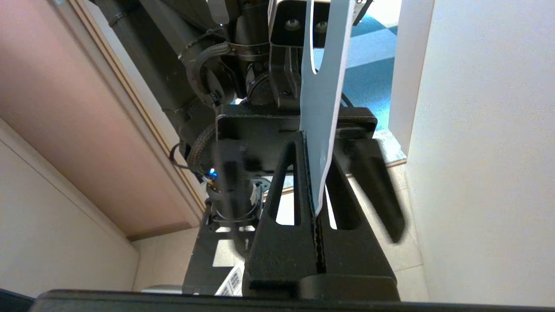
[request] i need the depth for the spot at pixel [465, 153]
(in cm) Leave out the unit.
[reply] 56.6
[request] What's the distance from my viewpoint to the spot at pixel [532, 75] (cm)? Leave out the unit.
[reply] 35.9
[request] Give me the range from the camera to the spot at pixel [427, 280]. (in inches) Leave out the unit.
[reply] 34.8
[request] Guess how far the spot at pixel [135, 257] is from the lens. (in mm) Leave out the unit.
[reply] 1175
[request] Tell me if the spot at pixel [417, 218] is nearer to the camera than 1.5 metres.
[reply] yes
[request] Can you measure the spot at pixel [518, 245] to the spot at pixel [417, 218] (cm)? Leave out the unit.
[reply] 61.2
